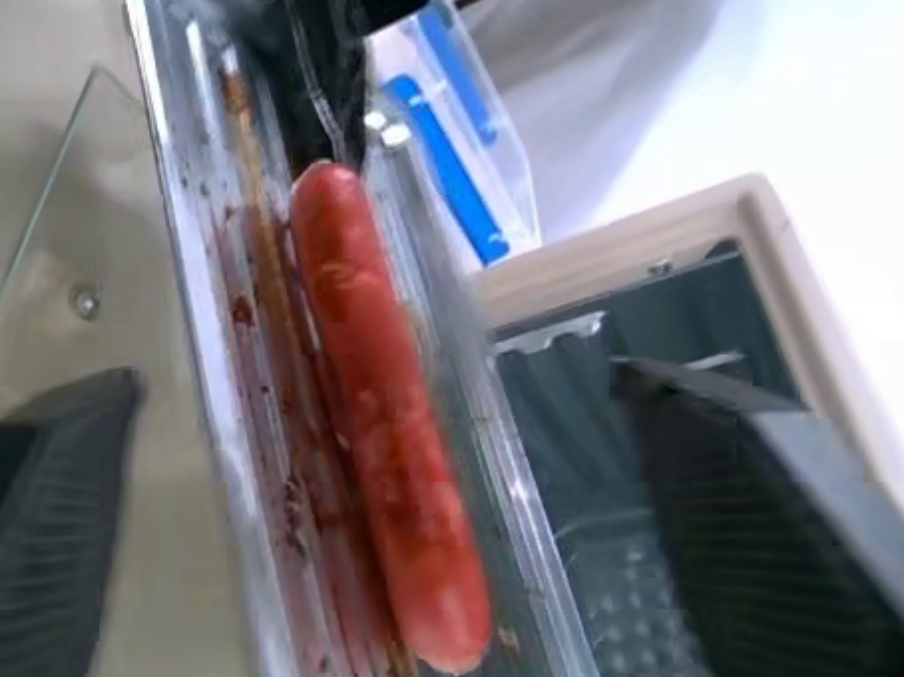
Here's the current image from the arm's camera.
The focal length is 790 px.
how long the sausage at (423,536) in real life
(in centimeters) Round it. 11 cm
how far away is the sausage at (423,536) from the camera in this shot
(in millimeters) 139 mm
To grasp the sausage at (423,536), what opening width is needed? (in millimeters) 17 mm
